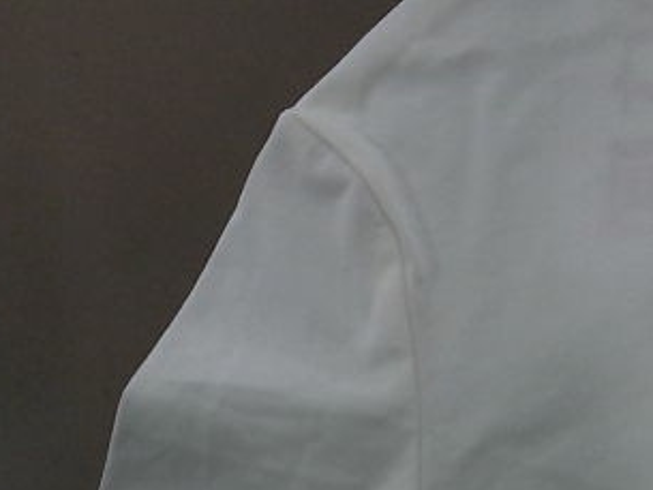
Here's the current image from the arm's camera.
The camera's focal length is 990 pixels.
Q1. What depth would a depth sensor at the camera report for the spot at pixel (431, 33) (metres)? Digits only.
A1. 0.341

Q2. Depth to the spot at pixel (296, 82), please. Measure in metres. Digits only.
A2. 0.352

Q3. How far off is the spot at pixel (123, 467) from the spot at pixel (296, 82) (metres)? Digits only.
A3. 0.146

Q4. Guess how far the spot at pixel (320, 259) is from the lens. Measure in metres. Digits only.
A4. 0.328

Q5. What distance separates the spot at pixel (240, 285) from the camera (metres)? Digits only.
A5. 0.334

Q6. nearer the camera? the spot at pixel (93, 129) or the spot at pixel (324, 388)
A6. spot at pixel (324, 388)

Q7. How much distance separates the camera from the spot at pixel (123, 467) (metres)? Digits only.
A7. 0.326

